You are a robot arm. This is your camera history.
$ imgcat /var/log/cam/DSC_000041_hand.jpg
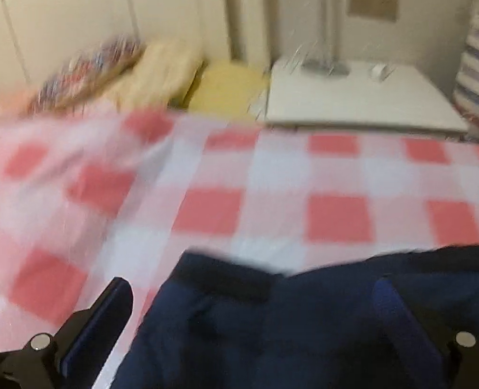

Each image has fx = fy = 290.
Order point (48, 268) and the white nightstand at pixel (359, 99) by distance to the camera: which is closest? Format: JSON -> {"estimate": "point (48, 268)"}
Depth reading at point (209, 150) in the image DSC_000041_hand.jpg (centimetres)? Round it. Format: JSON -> {"estimate_cm": 32}
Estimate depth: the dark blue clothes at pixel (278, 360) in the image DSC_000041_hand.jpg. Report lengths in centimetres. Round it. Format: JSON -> {"estimate_cm": 13}
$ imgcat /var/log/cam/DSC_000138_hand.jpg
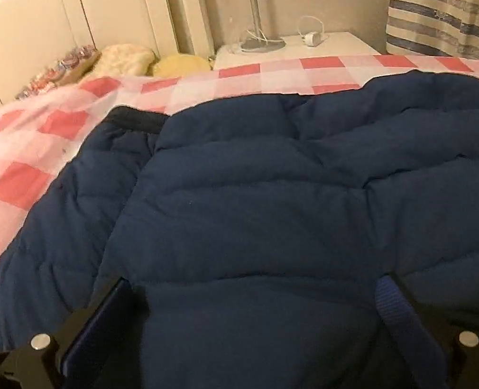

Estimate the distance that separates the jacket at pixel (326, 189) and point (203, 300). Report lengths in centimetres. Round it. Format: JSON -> {"estimate_cm": 7}
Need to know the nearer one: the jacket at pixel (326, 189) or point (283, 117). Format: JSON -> {"estimate": "jacket at pixel (326, 189)"}
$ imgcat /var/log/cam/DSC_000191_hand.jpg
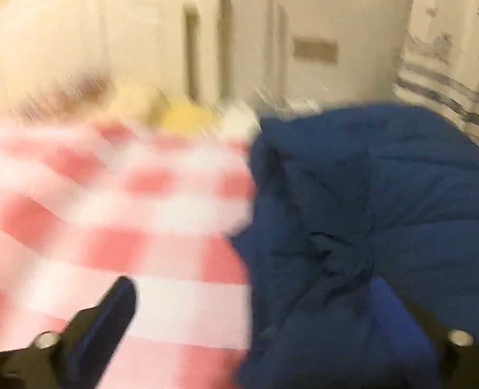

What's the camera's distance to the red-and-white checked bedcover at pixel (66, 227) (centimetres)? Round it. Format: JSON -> {"estimate_cm": 27}
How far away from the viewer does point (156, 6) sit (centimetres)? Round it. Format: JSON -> {"estimate_cm": 85}
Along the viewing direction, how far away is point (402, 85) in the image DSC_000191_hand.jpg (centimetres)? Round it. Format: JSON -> {"estimate_cm": 78}
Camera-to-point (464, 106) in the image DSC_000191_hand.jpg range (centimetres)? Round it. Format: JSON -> {"estimate_cm": 58}
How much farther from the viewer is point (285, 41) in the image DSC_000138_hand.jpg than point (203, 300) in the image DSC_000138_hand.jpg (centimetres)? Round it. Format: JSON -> {"estimate_cm": 80}
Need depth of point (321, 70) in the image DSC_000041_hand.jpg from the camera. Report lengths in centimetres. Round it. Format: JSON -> {"estimate_cm": 79}
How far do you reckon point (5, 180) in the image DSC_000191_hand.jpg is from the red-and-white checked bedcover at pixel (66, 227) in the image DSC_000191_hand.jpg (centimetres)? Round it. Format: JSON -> {"estimate_cm": 10}
